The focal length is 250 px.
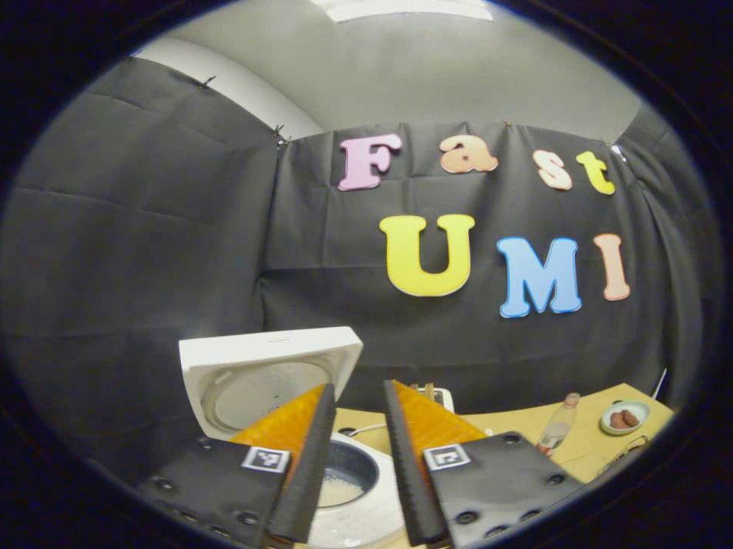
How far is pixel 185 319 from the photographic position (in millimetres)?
611

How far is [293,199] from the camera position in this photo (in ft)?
3.348

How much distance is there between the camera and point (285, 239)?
967mm

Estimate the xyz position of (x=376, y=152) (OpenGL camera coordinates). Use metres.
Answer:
(0.051, 0.634, -0.989)

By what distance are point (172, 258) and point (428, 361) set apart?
93.4 centimetres

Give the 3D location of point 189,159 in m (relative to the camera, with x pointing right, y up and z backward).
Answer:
(-0.642, 0.487, -0.621)

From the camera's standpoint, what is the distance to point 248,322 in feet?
2.838

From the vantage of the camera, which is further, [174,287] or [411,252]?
[411,252]

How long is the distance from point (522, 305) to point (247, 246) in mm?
1081

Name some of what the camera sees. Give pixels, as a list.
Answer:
- rice cooker (357, 488)

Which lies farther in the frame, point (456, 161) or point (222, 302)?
point (456, 161)

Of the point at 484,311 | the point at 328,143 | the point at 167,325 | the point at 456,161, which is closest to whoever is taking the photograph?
the point at 167,325

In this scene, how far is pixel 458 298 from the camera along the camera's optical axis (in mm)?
789

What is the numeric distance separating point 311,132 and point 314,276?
233.0cm

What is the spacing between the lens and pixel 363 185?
97.2 centimetres

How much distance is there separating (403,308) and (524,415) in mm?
621

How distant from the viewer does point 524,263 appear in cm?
74.3

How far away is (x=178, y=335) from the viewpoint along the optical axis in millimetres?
571
